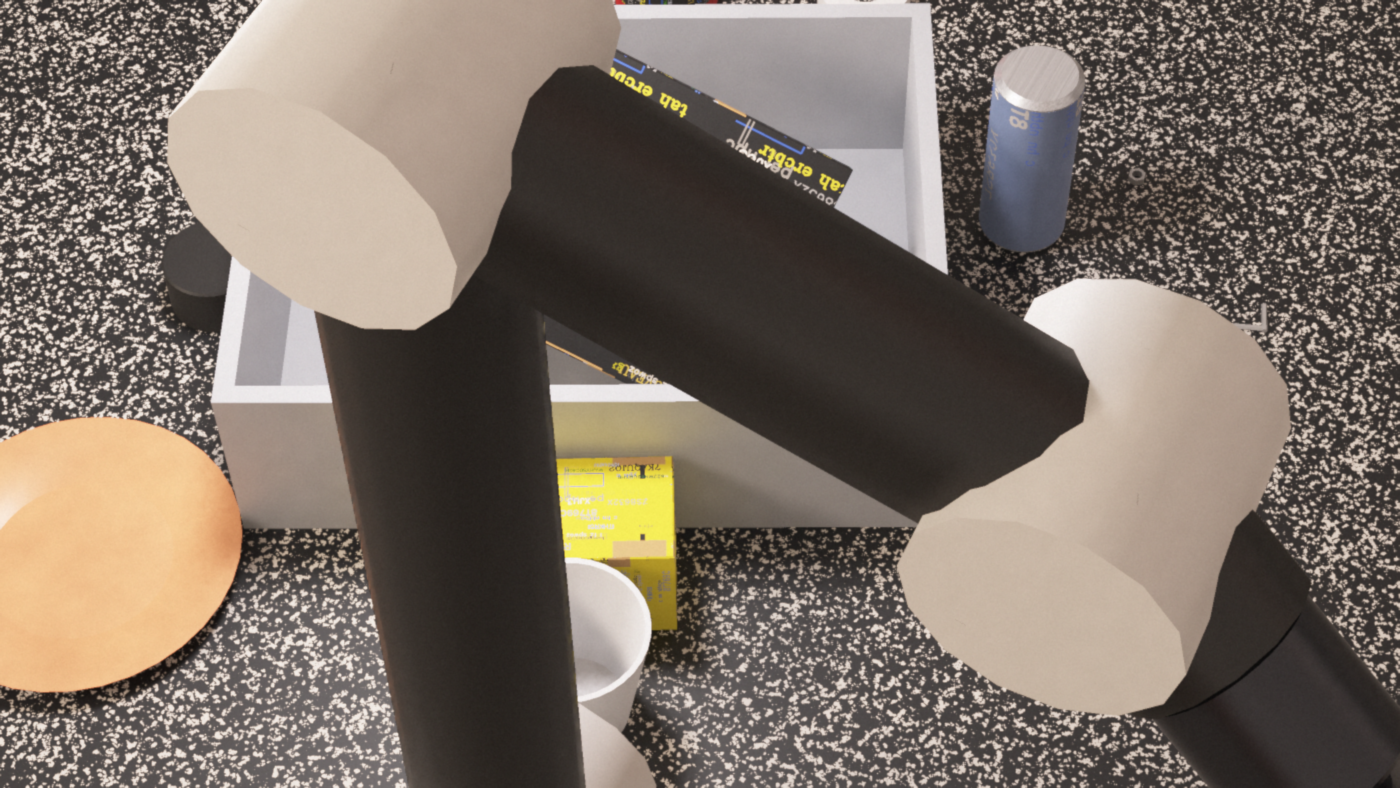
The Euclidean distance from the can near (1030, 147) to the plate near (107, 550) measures 0.58m.
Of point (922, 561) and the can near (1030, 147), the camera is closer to point (922, 561).
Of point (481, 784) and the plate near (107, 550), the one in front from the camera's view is point (481, 784).
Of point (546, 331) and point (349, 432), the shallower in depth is point (349, 432).
